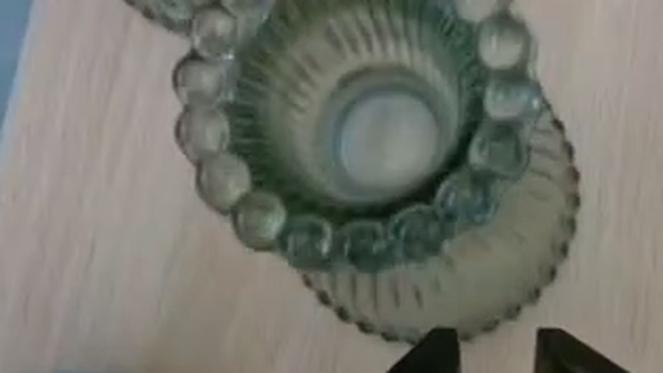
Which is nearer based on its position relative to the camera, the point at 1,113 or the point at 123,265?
the point at 123,265

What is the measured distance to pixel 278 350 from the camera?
0.538ft

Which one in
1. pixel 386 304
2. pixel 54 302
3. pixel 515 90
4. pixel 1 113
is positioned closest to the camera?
pixel 515 90

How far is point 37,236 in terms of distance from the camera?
0.18 meters

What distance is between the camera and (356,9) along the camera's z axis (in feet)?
0.29

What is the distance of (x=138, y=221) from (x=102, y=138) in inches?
0.90

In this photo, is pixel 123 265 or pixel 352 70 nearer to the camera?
pixel 352 70

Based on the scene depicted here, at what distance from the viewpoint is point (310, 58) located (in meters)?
0.09

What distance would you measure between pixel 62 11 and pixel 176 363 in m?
0.09

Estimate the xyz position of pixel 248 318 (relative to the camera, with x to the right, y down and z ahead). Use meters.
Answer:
(-0.019, 0.032, 0.167)

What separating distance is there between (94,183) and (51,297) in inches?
1.18

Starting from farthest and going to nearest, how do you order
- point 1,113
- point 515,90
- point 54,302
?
point 1,113 > point 54,302 > point 515,90

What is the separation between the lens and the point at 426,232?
3.28 inches

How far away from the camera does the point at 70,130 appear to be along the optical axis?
0.601 feet

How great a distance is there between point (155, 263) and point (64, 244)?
2.4cm

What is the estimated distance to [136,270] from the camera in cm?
17.4

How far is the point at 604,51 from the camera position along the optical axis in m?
0.16

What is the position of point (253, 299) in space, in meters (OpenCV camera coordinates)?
(-0.018, 0.027, 0.167)

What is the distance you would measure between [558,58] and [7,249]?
0.14 meters

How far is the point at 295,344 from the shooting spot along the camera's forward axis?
0.16 metres

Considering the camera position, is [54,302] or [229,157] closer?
[229,157]

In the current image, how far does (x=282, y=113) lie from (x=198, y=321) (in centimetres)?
9.3

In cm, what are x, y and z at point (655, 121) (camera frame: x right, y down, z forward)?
(7.5, -1.5, 15.2)
